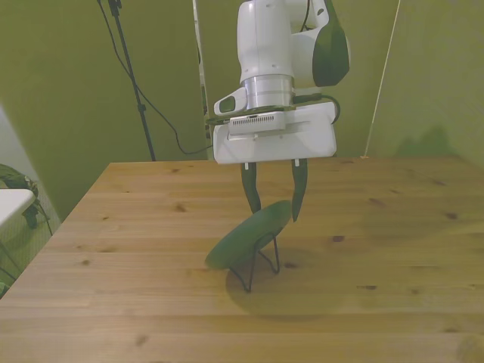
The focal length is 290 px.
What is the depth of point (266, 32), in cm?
42.4
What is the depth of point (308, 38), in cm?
48.5
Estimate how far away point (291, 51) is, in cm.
45.2
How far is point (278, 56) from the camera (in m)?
0.432
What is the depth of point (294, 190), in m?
0.455
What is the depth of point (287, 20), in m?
0.441
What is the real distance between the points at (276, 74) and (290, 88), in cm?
3.0
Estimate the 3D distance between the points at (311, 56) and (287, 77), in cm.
8.3
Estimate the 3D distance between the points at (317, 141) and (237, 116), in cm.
13.2
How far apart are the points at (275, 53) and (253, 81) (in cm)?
5.1
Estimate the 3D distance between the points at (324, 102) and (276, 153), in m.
0.103
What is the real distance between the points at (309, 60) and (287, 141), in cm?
15.2
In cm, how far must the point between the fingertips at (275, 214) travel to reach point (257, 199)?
4.2
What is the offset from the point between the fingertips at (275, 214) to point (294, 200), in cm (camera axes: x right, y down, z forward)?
2.6, -2.4, -2.7
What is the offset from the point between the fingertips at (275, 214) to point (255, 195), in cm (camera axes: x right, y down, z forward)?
-3.2, -3.0, 1.4
